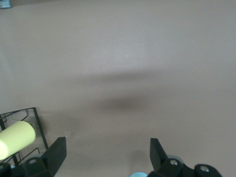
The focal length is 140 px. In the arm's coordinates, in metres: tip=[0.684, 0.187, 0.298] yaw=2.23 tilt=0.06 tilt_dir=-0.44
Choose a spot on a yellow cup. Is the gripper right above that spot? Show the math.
Yellow cup: pixel (16, 138)
Where the gripper would land: (119, 94)
Offset right in the picture: about -0.244 m
Offset up in the picture: about -0.079 m
Picture right, in the arm's axes = (cos(yaw), sin(yaw)) = (cos(2.23), sin(2.23)) = (-0.612, 0.790)
Picture up, in the arm's axes = (-sin(yaw), cos(yaw)) = (-0.790, -0.612)
Move = offset right * picture right + offset up * picture up = -0.244 * (-0.612, 0.790) + (-0.079) * (-0.790, -0.612) = (0.212, -0.144) m
New position = tip + move = (0.684, 0.187) + (0.212, -0.144) = (0.896, 0.043) m
Length of the move = sqrt(0.212^2 + (-0.144)^2) = 0.256 m
Lined up (within 0.02 m)? 0.256 >= 0.02, so no
